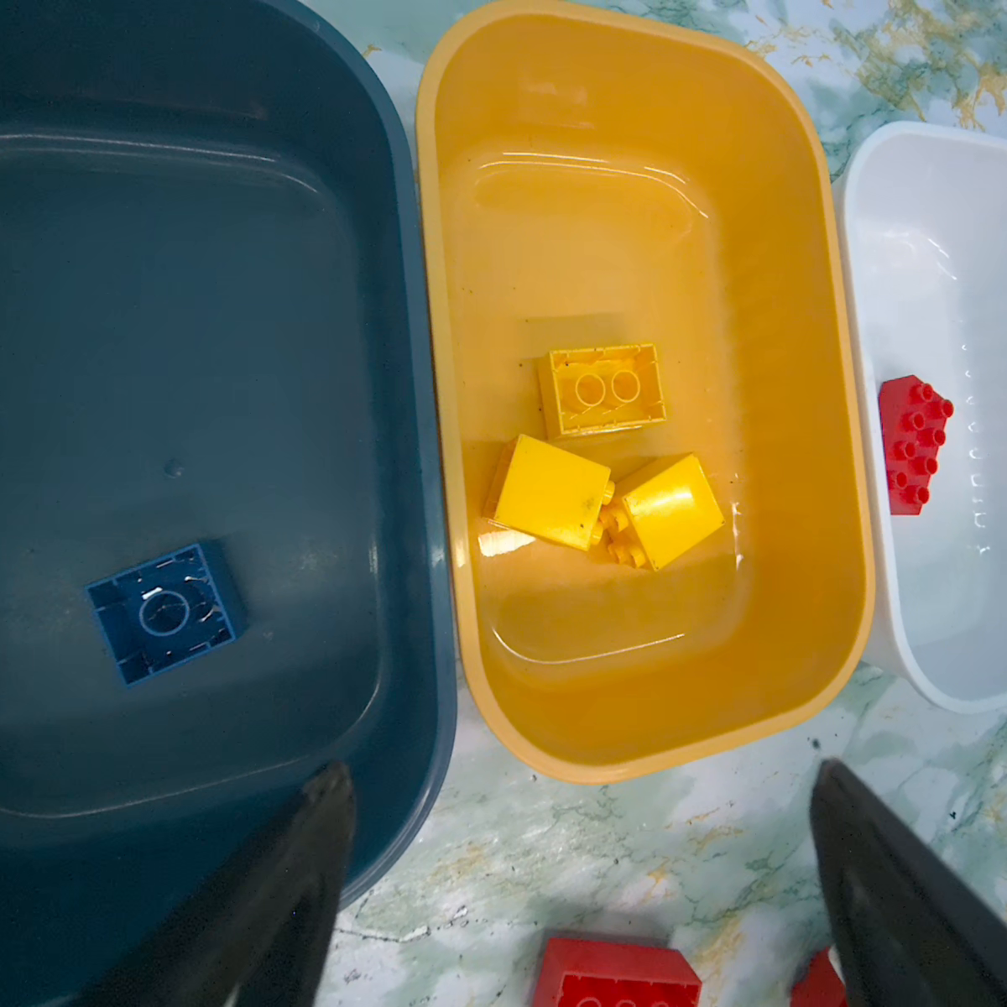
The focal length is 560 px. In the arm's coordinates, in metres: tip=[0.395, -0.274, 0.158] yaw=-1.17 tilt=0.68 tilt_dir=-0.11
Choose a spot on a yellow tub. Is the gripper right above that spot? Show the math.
Yellow tub: pixel (609, 219)
Going straight down, the gripper lands at: (473, 684)
Error right in the picture: about 0.071 m
Error up in the picture: about 0.178 m
Picture right, in the arm's axes = (cos(yaw), sin(yaw)) = (cos(-1.17), sin(-1.17)) = (0.390, -0.921)
Picture up, in the arm's axes = (-sin(yaw), cos(yaw)) = (0.921, 0.390)
Move = error right * picture right + error up * picture up = 0.071 * (0.390, -0.921) + 0.178 * (0.921, 0.390) = (0.192, 0.004) m
New position = tip + move = (0.395, -0.274) + (0.192, 0.004) = (0.587, -0.270) m
Length of the move = sqrt(0.192^2 + 0.004^2) = 0.192 m
Lined up (within 0.02 m)? 0.192 >= 0.02, so no
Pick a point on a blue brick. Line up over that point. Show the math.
Blue brick: pixel (164, 611)
Going straight down, the gripper lands at: (473, 684)
Error right in the picture: about -0.090 m
Error up in the picture: about 0.019 m
Picture right, in the arm's axes = (cos(yaw), sin(yaw)) = (cos(-1.17), sin(-1.17)) = (0.390, -0.921)
Picture up, in the arm's axes = (-sin(yaw), cos(yaw)) = (0.921, 0.390)
Move = error right * picture right + error up * picture up = -0.090 * (0.390, -0.921) + 0.019 * (0.921, 0.390) = (-0.018, 0.090) m
New position = tip + move = (0.395, -0.274) + (-0.018, 0.090) = (0.377, -0.184) m
Length of the move = sqrt((-0.018)^2 + 0.090^2) = 0.092 m
Lined up already (within 0.02 m)? 0.092 >= 0.02, so no
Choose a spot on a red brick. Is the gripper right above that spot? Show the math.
Red brick: pixel (915, 446)
Going straight down, the gripper lands at: (473, 684)
Error right in the picture: about 0.233 m
Error up in the picture: about 0.084 m
Picture right, in the arm's axes = (cos(yaw), sin(yaw)) = (cos(-1.17), sin(-1.17)) = (0.390, -0.921)
Picture up, in the arm's axes = (-sin(yaw), cos(yaw)) = (0.921, 0.390)
Move = error right * picture right + error up * picture up = 0.233 * (0.390, -0.921) + 0.084 * (0.921, 0.390) = (0.168, -0.182) m
New position = tip + move = (0.395, -0.274) + (0.168, -0.182) = (0.563, -0.456) m
Length of the move = sqrt(0.168^2 + (-0.182)^2) = 0.248 m
Lined up (within 0.02 m)? 0.248 >= 0.02, so no
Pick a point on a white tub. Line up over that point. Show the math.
White tub: pixel (1002, 261)
Going straight down, the gripper lands at: (473, 684)
Error right in the picture: about 0.297 m
Error up in the picture: about 0.184 m
Picture right, in the arm's axes = (cos(yaw), sin(yaw)) = (cos(-1.17), sin(-1.17)) = (0.390, -0.921)
Picture up, in the arm's axes = (-sin(yaw), cos(yaw)) = (0.921, 0.390)
Move = error right * picture right + error up * picture up = 0.297 * (0.390, -0.921) + 0.184 * (0.921, 0.390) = (0.285, -0.202) m
New position = tip + move = (0.395, -0.274) + (0.285, -0.202) = (0.680, -0.476) m
Length of the move = sqrt(0.285^2 + (-0.202)^2) = 0.349 m
Lined up already (within 0.02 m)? 0.349 >= 0.02, so no
